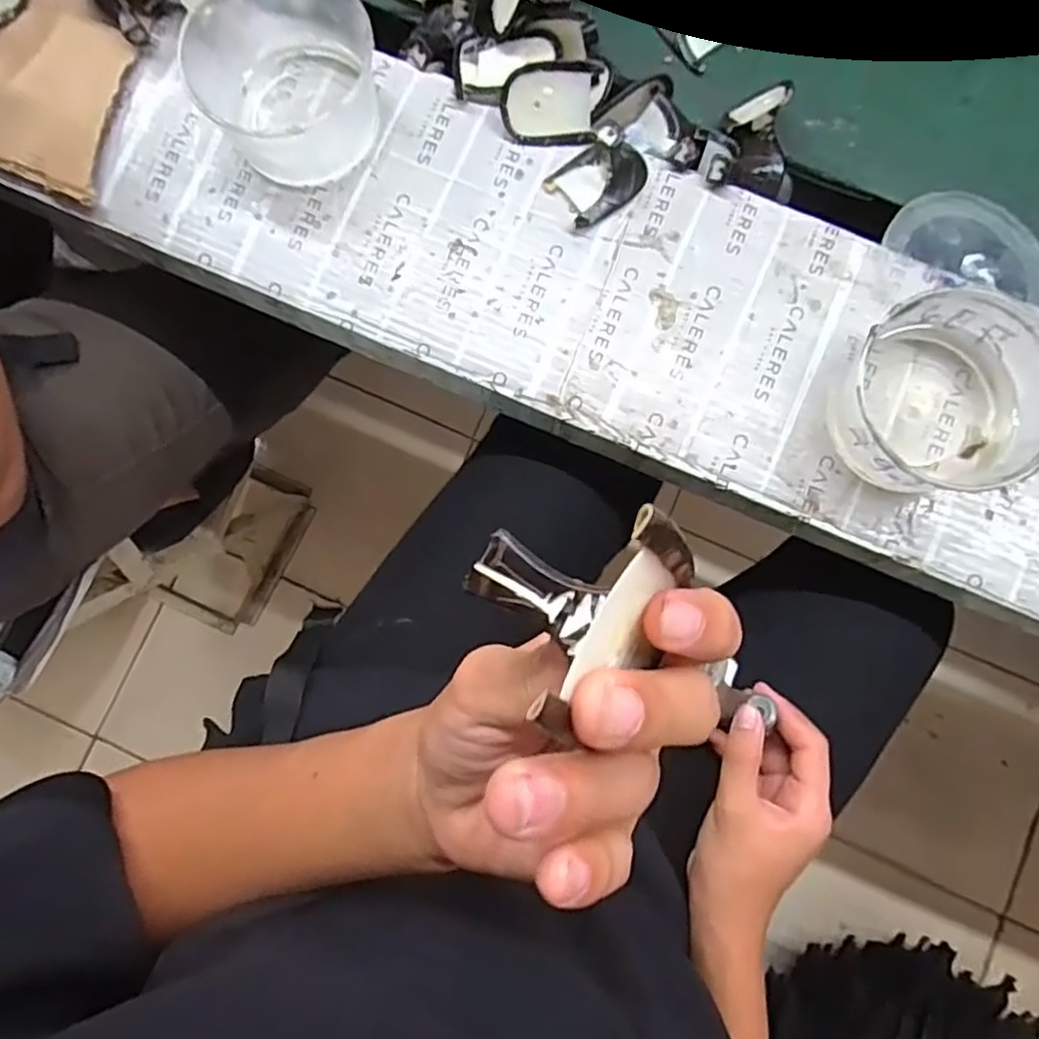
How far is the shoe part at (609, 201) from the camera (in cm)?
44.8
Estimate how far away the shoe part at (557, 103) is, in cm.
46.3
